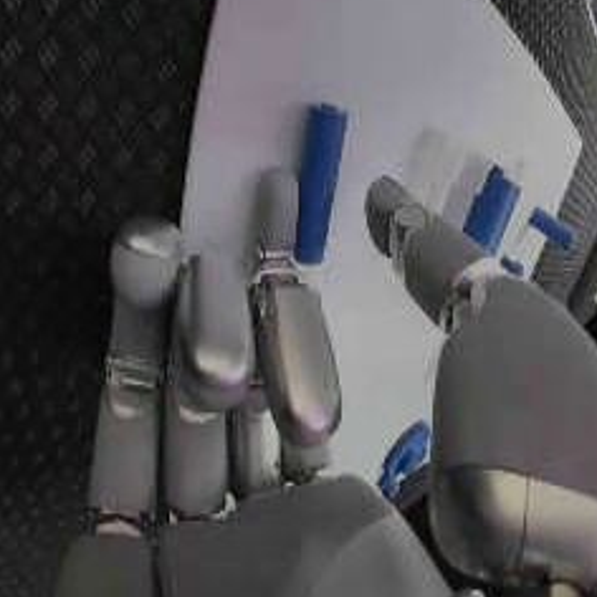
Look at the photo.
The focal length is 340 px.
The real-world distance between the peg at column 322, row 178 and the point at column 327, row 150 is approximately 8 millimeters.
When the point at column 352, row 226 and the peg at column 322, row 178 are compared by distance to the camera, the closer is the peg at column 322, row 178.
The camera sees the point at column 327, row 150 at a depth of 112 millimeters.
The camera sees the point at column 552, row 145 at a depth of 228 millimeters.
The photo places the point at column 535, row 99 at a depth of 186 millimeters.
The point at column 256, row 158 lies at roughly 116 millimeters from the camera.
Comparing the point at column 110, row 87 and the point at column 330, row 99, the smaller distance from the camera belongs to the point at column 110, row 87.
